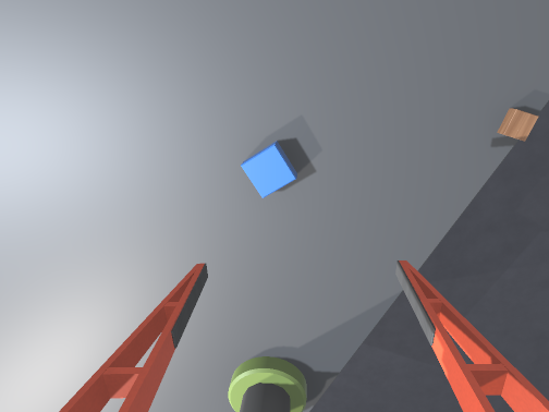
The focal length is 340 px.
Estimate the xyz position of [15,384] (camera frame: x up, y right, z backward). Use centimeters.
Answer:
(-22.4, -32.3, -43.8)

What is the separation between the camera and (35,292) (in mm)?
383

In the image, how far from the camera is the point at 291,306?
355 millimetres

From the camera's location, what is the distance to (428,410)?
122.6 cm

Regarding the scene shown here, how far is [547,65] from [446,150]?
0.094 metres

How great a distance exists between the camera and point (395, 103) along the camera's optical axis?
0.274 m

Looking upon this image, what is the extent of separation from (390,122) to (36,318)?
1.421 feet

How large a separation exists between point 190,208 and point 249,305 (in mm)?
122

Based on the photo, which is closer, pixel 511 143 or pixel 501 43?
pixel 501 43

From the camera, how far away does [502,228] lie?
37.54 inches

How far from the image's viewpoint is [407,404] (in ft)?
4.025

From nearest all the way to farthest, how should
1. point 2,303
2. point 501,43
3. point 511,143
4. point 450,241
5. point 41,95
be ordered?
point 501,43 → point 511,143 → point 41,95 → point 2,303 → point 450,241

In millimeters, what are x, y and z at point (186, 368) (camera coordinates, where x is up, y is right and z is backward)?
(-192, -103, -401)

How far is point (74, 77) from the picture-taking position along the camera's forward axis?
297mm

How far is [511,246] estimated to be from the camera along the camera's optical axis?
970 millimetres

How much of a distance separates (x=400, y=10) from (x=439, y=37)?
37mm

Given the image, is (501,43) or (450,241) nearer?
(501,43)
